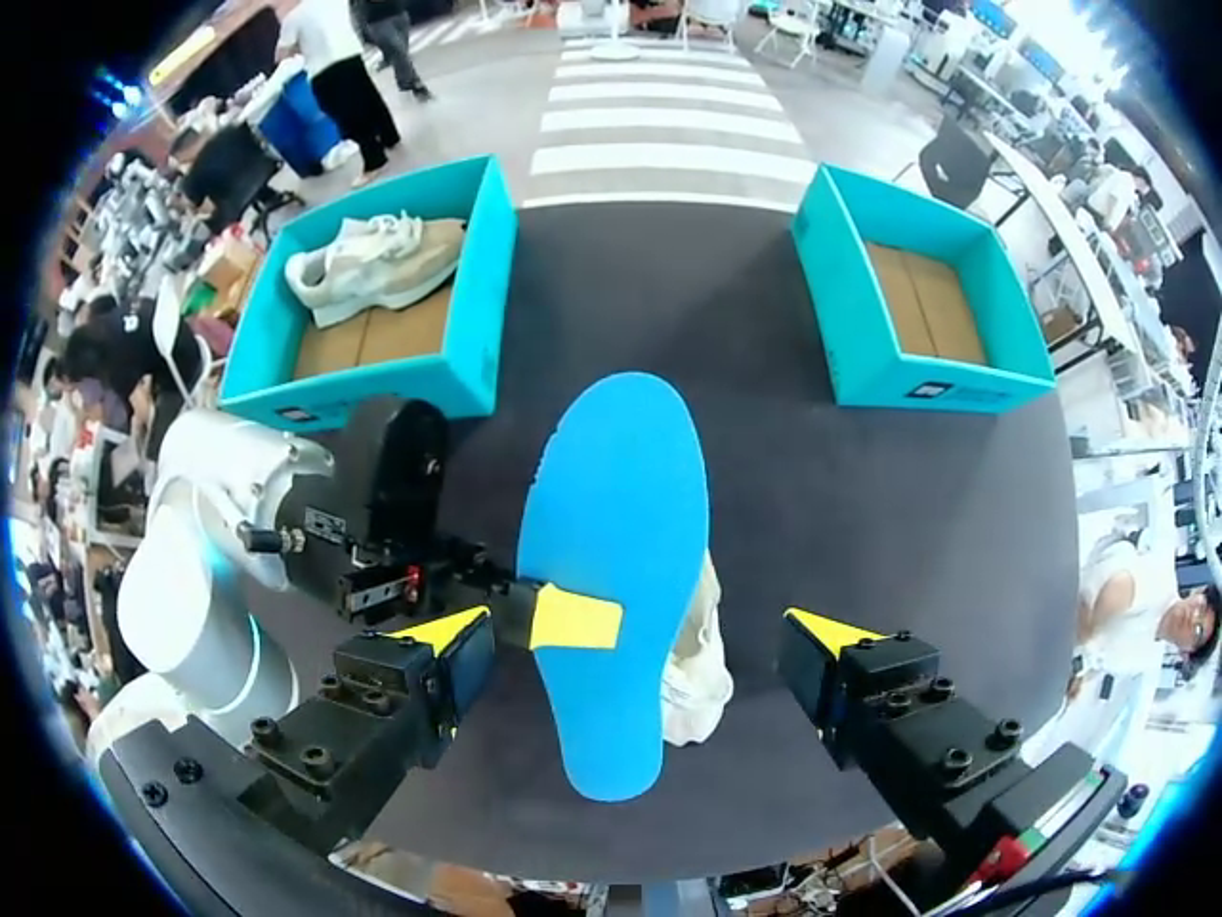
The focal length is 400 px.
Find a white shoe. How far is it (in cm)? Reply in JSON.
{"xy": [697, 663], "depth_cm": 30.1}
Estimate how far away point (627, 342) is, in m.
0.456
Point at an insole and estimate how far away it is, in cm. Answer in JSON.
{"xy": [617, 501], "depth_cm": 18.4}
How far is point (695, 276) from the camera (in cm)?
47.8
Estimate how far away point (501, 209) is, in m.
0.401
